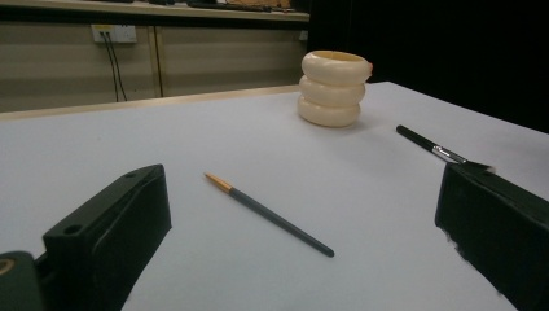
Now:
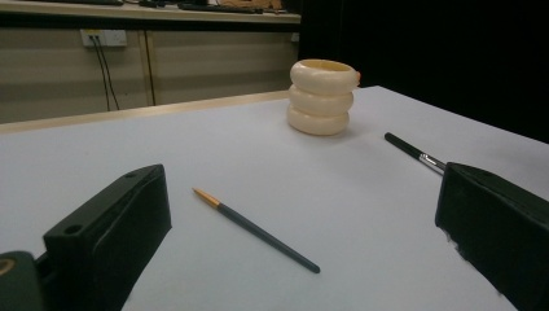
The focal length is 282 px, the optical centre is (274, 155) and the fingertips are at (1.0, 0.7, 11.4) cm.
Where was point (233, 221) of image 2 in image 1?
[245, 205]
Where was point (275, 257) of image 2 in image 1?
[288, 241]
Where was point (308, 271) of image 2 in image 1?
[322, 255]
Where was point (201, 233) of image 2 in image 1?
[213, 217]
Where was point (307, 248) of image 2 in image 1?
[320, 233]
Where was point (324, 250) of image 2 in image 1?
[337, 235]
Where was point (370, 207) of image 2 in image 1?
[383, 196]
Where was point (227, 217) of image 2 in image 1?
[239, 201]
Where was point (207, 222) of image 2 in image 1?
[219, 207]
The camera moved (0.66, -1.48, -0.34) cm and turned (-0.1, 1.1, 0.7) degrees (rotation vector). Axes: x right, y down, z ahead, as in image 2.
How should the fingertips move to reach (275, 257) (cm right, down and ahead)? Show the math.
Match in image 1: (288, 241)
Lens distortion: small
With the camera's turn undone = (288, 241) rotated by (0.1, -1.1, -0.7) degrees = (284, 240)
Disparity in y = 240 − 257 = -17 px
Pixels from centre = 240 − 155 = 85 px
Depth = (focal length × move down − pixels from centre × move ahead) ÷ disparity = (282 × (-1.48) − 85 × (-0.34)) ÷ (-17) = (-417.36 − (-28.9)) ÷ (-17) = -388.46 ÷ (-17) = 22.9 cm
Right of the camera = (x − centre x) × depth ÷ focal length = (275 − 274) × 22.9 ÷ 282 = 0.1 cm
Down from the camera = (y − centre y) × depth ÷ focal length = (257 − 155) × 22.9 ÷ 282 = 8.3 cm
Offset = (right, down, depth) − fingertips = (0.1, 8.3, 22.9) − (1.0, 0.7, 11.4) = (-0.9, 7.6, 11.5) cm
Between the fingers? no
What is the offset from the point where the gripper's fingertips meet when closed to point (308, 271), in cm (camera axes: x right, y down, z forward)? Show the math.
Match in image 1: (322, 255)
Lens distortion: small
With the camera's turn undone = (322, 255) rotated by (0.1, -1.1, -0.7) degrees = (318, 254)
Disparity in y = 254 − 271 = -17 px
Pixels from centre = 254 − 155 = 99 px
Depth = (focal length × move down − pixels from centre × move ahead) ÷ disparity = (282 × (-1.48) − 99 × (-0.34)) ÷ (-17) = (-417.36 − (-33.66)) ÷ (-17) = -383.7 ÷ (-17) = 22.6 cm
Right of the camera = (x − centre x) × depth ÷ focal length = (308 − 274) × 22.6 ÷ 282 = 2.7 cm
Down from the camera = (y − centre y) × depth ÷ focal length = (271 − 155) × 22.6 ÷ 282 = 9.3 cm
Offset = (right, down, depth) − fingertips = (2.7, 9.3, 22.6) − (1.0, 0.7, 11.4) = (1.7, 8.6, 11.2) cm
Between the fingers? no
